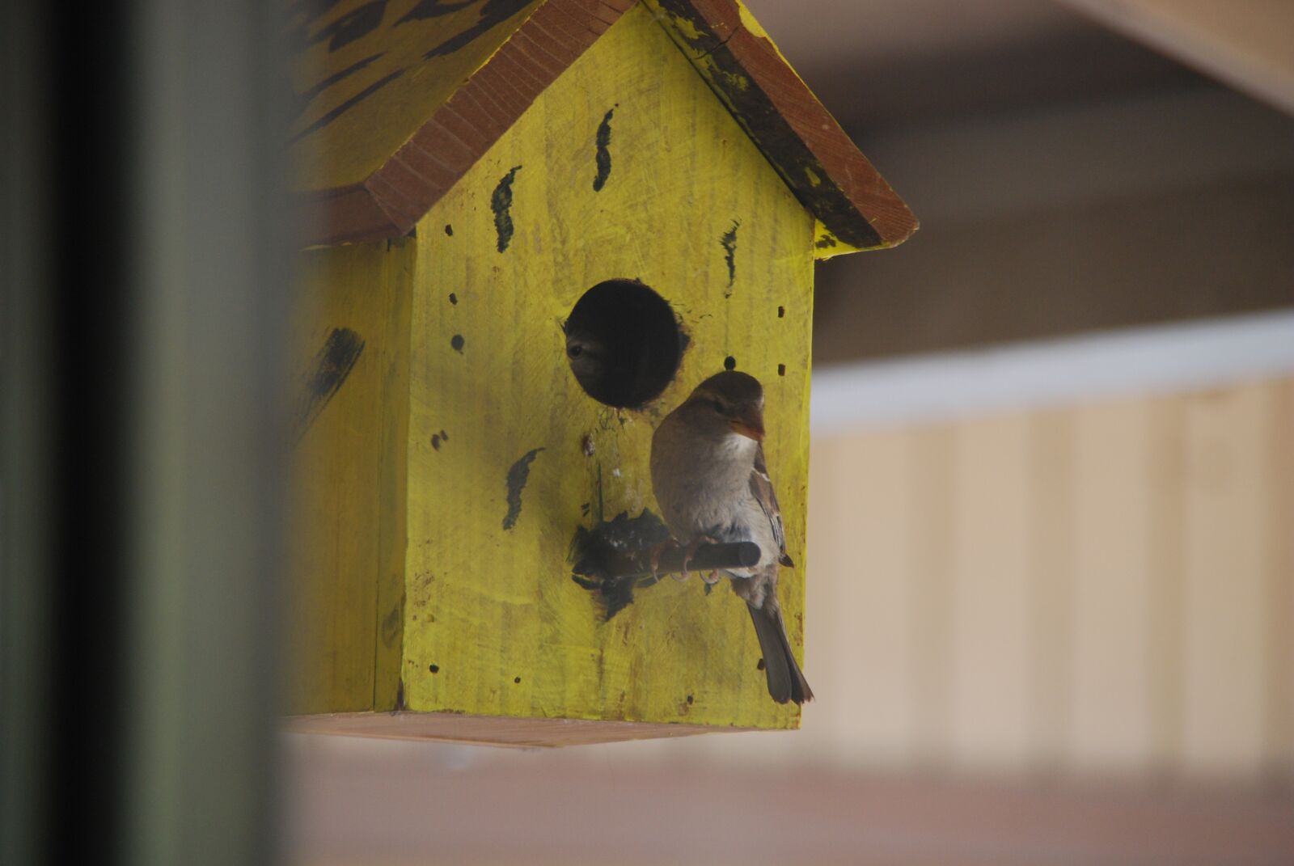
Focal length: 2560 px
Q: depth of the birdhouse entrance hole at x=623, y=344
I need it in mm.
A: 1059 mm
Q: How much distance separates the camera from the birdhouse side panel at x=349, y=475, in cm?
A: 96.0 cm
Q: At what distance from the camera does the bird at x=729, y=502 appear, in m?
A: 0.994 m
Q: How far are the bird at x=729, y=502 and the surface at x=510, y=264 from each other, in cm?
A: 12.5 cm
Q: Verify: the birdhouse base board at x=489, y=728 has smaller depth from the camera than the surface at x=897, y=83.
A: Yes
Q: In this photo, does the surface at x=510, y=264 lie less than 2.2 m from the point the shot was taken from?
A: Yes
